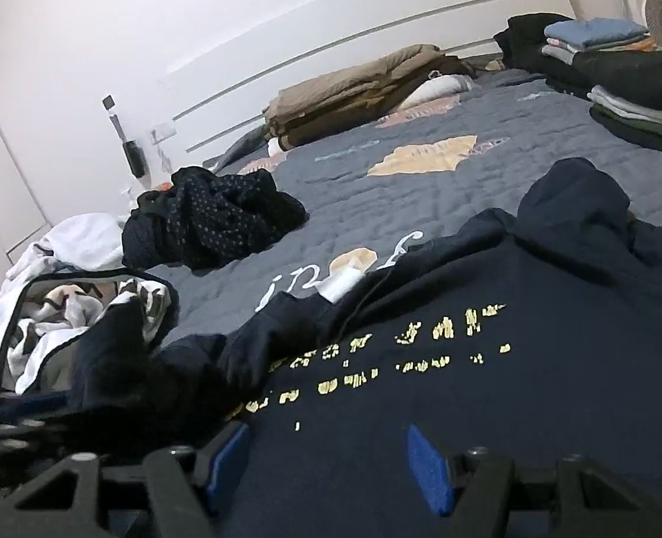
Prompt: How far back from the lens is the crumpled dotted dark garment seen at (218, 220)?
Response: 65.2 cm

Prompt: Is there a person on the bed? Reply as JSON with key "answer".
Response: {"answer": "no"}

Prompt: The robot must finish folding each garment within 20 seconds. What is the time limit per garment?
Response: The time limit is 20 seconds per garment.

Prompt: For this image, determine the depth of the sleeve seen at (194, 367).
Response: 30.0 cm

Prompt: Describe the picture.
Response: A dark garment with yellow markings lies in front of two blue-tipped grippers on a grey quilted bed, with other clothes crumpled and folded around it.

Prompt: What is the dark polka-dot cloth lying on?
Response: The grey quilted bedspread

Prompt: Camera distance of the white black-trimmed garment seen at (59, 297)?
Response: 51.8 cm

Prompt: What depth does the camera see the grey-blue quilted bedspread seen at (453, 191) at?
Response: 57.6 cm

